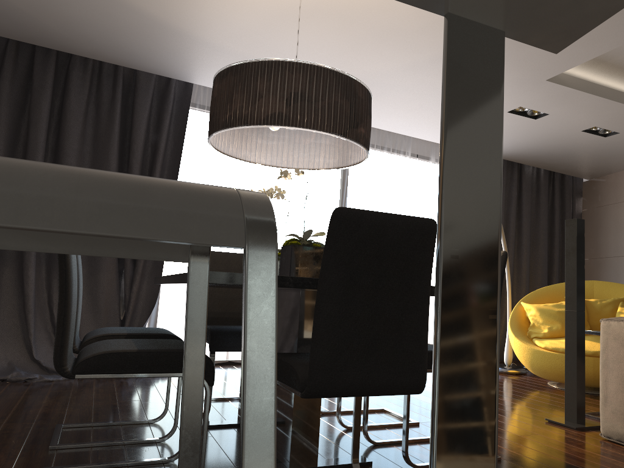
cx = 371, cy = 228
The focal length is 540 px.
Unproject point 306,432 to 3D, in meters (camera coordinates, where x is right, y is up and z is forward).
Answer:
(-0.26, -0.82, 2.16)

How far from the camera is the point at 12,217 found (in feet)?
1.31

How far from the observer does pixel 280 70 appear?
7.68 feet

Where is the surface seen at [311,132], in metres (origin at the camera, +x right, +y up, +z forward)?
(-0.26, 0.43, 2.39)

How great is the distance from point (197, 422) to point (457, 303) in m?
0.50

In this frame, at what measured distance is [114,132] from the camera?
4.55m

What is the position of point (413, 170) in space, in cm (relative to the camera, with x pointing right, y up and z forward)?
(52, 71, 652)

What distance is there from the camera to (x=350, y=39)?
3769 millimetres

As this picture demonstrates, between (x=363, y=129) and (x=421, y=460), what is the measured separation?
5.04 ft

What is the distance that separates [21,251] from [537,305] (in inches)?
175

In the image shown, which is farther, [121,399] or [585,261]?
[585,261]

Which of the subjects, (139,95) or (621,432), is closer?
(621,432)

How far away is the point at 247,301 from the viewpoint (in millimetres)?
469

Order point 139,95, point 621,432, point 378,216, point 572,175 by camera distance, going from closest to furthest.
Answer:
point 378,216
point 621,432
point 139,95
point 572,175

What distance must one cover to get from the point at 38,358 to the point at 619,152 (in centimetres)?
603

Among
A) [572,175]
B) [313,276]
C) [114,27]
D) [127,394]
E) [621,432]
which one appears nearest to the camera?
[313,276]

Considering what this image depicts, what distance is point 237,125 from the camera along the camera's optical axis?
92.5 inches

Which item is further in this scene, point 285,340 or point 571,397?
point 571,397

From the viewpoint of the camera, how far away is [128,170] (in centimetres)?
463

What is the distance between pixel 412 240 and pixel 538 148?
4880 mm

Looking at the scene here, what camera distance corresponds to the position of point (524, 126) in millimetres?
5404

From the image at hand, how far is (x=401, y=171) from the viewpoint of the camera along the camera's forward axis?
21.1 feet

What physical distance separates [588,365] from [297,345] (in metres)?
3.15
